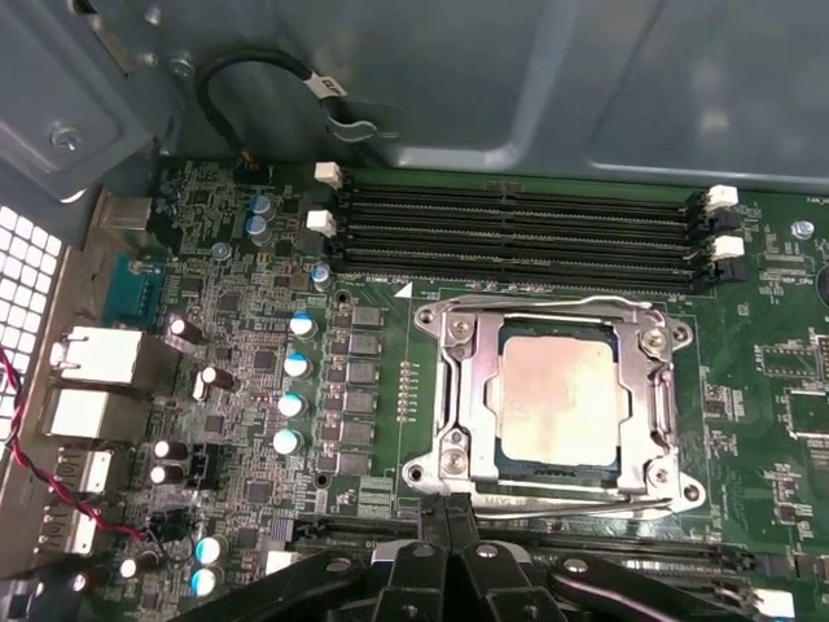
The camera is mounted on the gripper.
**Any idea how wide the cpu is?
[A] 4.8 cm
[B] 36.5 cm
[C] 18.6 cm
[D] 9.5 cm**
A

**need distance the motherboard at (219, 426) to the cpu at (557, 397)
[A] 5.4 cm
[B] 11.8 cm
[C] 8.0 cm
[D] 3.7 cm**
B

